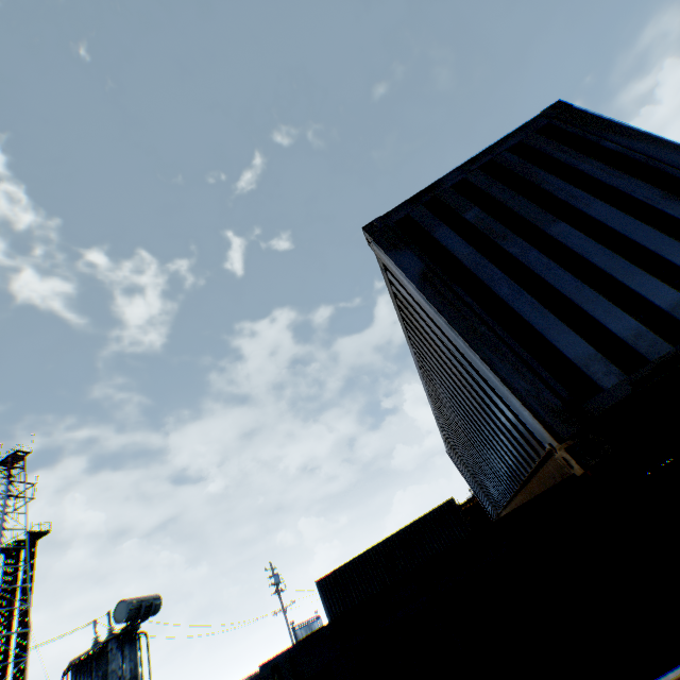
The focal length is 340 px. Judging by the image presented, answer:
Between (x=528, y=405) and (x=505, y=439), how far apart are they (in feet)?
5.02

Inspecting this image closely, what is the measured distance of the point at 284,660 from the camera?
91.4 inches

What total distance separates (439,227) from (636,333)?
6.19 ft

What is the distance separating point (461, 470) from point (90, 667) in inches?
622

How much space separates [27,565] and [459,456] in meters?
50.1

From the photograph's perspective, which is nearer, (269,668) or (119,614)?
(269,668)

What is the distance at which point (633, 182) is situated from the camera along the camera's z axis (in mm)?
2994

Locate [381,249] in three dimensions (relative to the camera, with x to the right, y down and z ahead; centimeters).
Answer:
(44, -96, 359)

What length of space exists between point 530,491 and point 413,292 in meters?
2.81

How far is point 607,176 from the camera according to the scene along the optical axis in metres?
3.11

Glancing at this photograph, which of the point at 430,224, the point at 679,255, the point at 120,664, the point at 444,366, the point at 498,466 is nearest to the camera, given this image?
the point at 679,255

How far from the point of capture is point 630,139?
3203mm

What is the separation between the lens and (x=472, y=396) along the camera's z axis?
4.02m

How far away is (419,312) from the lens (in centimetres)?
406

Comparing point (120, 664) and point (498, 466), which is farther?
point (120, 664)

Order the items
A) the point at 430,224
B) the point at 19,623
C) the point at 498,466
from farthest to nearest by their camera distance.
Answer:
1. the point at 19,623
2. the point at 498,466
3. the point at 430,224

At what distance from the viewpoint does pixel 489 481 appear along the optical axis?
715cm

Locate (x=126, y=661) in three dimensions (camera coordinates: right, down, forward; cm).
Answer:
(-831, 1253, 1326)

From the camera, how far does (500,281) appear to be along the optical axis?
296cm

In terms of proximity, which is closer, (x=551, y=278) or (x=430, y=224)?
(x=551, y=278)

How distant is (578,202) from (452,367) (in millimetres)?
2017

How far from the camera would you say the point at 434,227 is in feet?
11.5

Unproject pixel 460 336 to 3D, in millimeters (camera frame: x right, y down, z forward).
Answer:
(1002, -31, 2824)
